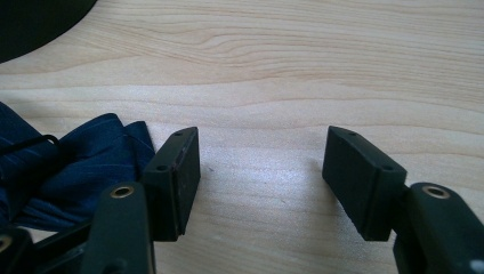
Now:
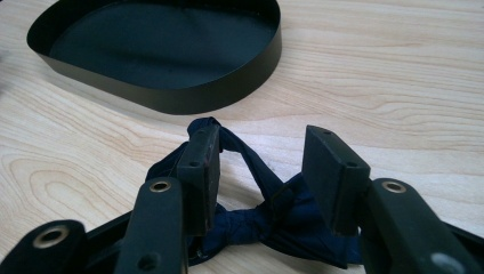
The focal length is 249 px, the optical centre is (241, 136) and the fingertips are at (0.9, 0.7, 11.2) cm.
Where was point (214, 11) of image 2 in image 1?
out of view
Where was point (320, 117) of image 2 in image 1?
[138, 58]
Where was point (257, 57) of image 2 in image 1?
out of view
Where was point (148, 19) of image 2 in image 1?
out of view
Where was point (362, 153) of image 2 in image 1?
[181, 93]
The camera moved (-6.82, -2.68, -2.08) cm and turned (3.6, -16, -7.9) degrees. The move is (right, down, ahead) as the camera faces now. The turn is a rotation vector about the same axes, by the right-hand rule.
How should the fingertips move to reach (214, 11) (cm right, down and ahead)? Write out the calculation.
Same point in image 1: out of view, so can't triangulate
Estimated depth ≈ 27.9 cm
Right of the camera = (x − centre x) × depth / focal length = (214 − 241) × 27.9 / 249 = -3.0 cm
Down from the camera = (y − centre y) × depth / focal length = (11 − 136) × 27.9 / 249 = -14.0 cm
Offset = (right, down, depth) − fingertips = (-3.0, -14.0, 27.9) − (0.9, 0.7, 11.2) = (-3.9, -14.7, 16.7) cm
Would the fingertips close on that exact spot? no
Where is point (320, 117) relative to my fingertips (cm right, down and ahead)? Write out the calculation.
Same point in image 1: (138, 58)
Lens distortion: small
With the camera's turn undone = (138, 58) rotated by (-3.6, 16, 7.9) degrees = (223, 72)
Parallax in x = 223 − 320 = -97 px
Pixels from centre = 223 − 241 = -18 px
Depth = (focal length × move right − pixels from centre × move ahead) / parallax = (249 × (-6.82) − (-18) × (-2.08)) / (-97) = (-1698.18 − 37.44) / (-97) = -1735.62 / (-97) = 17.9 cm
Right of the camera = (x − centre x) × depth / focal length = (320 − 241) × 17.9 / 249 = 5.7 cm
Down from the camera = (y − centre y) × depth / focal length = (117 − 136) × 17.9 / 249 = -1.4 cm
Offset = (right, down, depth) − fingertips = (5.7, -1.4, 17.9) − (0.9, 0.7, 11.2) = (4.8, -2.1, 6.7) cm
Would the fingertips close on that exact spot? no
